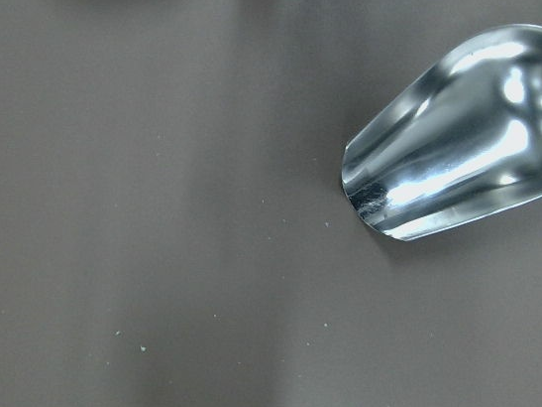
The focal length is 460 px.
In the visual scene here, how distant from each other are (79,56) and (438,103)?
24.0 cm

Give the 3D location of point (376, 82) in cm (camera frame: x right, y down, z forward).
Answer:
(6.9, -7.9, 30.2)

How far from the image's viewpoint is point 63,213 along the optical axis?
0.304 m

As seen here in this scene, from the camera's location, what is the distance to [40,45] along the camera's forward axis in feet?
1.029

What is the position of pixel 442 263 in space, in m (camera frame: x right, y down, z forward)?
(0.107, 0.038, 0.292)

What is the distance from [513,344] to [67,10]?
14.47 inches

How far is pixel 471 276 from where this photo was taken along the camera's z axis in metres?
0.291

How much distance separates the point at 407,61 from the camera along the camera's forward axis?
302mm

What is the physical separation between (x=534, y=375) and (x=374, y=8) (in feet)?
0.827

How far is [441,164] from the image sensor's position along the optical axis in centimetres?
27.9

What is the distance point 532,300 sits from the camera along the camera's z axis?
288 millimetres

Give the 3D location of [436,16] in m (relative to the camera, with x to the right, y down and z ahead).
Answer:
(0.109, -0.123, 0.303)

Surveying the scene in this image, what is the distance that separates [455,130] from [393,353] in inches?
5.57

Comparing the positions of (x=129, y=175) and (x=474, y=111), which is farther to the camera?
(x=129, y=175)

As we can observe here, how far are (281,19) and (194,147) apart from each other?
105 millimetres

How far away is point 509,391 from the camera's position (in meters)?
0.285

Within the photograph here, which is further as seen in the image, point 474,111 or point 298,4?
point 298,4

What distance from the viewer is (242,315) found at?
0.295 meters

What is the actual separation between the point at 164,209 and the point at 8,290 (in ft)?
0.390

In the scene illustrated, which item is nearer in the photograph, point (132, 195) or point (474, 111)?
point (474, 111)

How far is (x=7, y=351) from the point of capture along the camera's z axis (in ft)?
0.981
